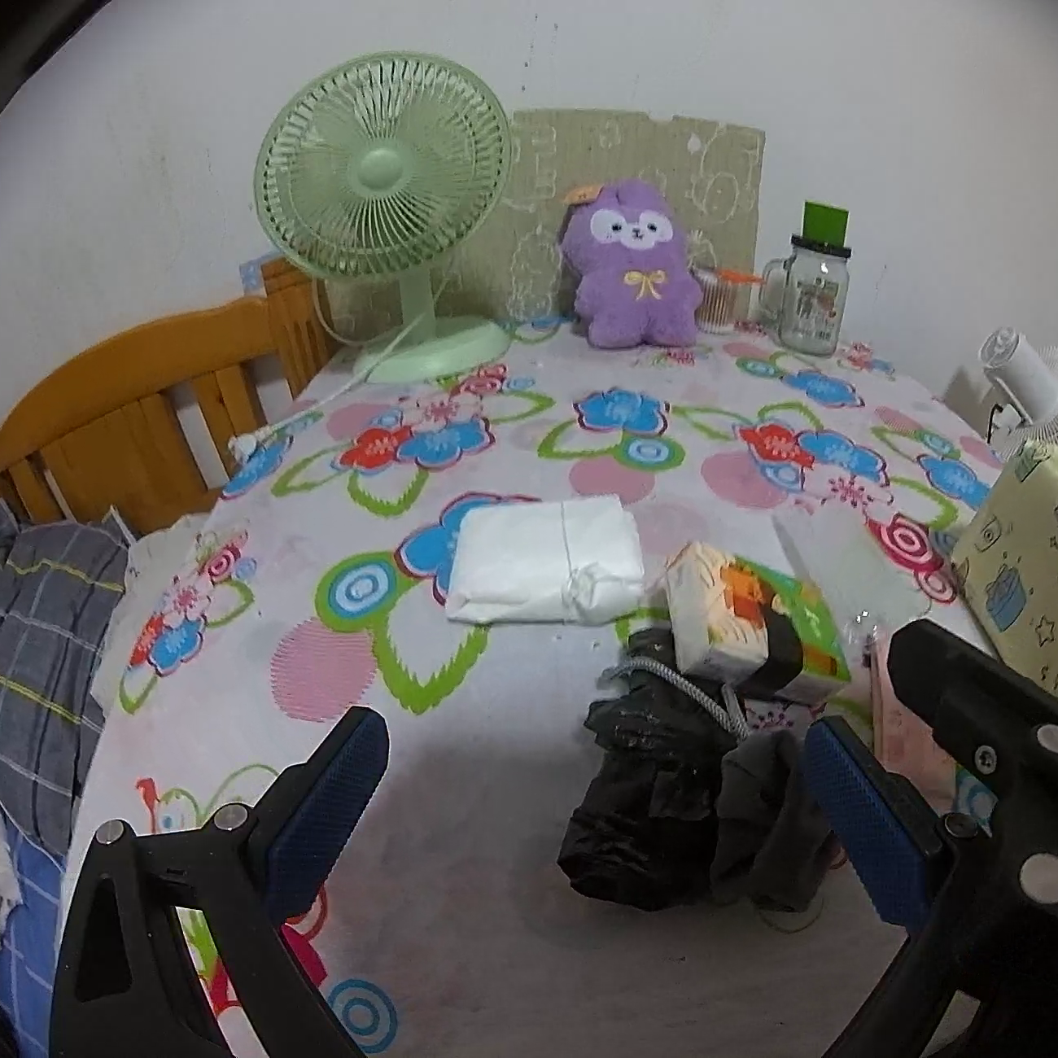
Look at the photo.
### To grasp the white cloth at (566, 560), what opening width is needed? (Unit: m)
Approx. 0.087 meters

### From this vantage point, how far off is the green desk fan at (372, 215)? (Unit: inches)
Approx. 11.6 inches

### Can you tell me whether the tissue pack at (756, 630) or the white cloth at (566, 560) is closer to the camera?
The tissue pack

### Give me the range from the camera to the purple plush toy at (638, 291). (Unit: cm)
Approx. 45.8 centimeters

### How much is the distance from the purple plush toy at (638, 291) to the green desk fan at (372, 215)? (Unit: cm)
Approx. 27.5 centimeters

